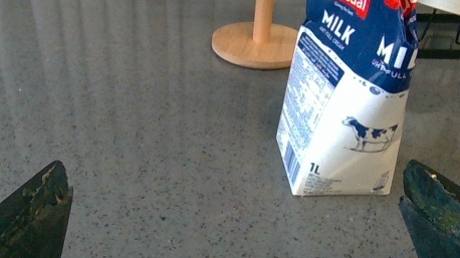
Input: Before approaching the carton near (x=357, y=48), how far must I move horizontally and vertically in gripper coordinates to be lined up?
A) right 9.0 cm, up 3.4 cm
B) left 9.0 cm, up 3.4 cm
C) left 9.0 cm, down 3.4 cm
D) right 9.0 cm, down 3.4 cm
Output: D
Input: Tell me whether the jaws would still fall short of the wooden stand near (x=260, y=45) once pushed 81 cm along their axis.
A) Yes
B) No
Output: B
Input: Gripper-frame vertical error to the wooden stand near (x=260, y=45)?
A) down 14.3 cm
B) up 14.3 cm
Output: A
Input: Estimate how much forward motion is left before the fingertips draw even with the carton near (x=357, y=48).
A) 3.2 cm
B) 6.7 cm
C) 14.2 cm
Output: C
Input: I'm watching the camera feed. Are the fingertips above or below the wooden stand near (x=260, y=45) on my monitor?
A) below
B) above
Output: A
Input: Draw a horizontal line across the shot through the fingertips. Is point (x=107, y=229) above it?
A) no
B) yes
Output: A
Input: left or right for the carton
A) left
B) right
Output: B
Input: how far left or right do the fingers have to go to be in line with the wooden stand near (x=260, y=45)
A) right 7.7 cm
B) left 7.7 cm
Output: A
